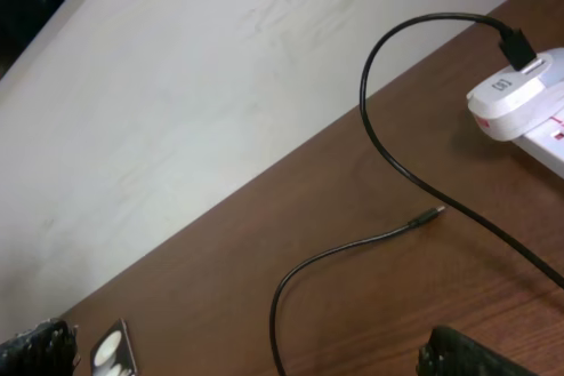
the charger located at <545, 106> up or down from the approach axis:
Up.
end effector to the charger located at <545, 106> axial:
204 millimetres.
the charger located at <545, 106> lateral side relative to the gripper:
Right.
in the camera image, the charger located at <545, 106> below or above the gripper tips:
Above.
